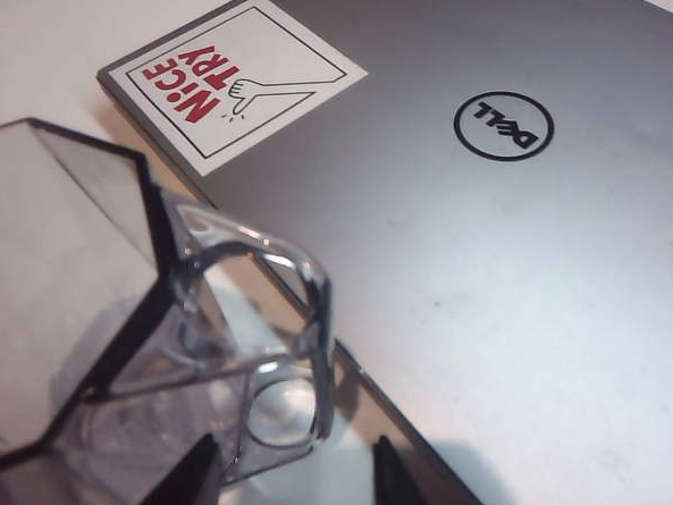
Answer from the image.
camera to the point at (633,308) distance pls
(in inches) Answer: roughly 6.6 inches
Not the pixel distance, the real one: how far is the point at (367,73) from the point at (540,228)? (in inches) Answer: roughly 4.3 inches
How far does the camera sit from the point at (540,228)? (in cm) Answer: roughly 18.6 centimetres
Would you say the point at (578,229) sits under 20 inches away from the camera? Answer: yes
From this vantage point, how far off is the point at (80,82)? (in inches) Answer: roughly 11.3 inches
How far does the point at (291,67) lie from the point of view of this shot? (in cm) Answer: roughly 24.6 centimetres
